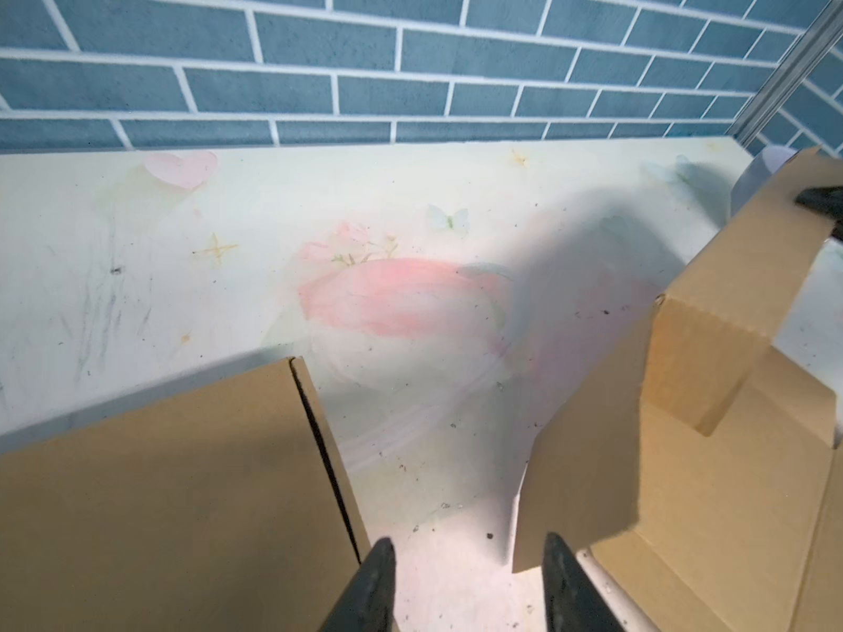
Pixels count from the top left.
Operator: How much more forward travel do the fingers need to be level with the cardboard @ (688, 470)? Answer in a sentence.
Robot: The forward distance from the fingertips along the approach axis to the cardboard @ (688, 470) is 5.4 in.
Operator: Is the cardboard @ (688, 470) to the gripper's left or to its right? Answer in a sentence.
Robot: With the gripper as reference, the cardboard @ (688, 470) sits to the right.
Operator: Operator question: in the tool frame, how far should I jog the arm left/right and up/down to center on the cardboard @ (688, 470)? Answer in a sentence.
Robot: In the gripper frame, pointing the fingers straight at the cardboard @ (688, 470) calls for a shift of 6.8 in to the right and 4.4 in down.
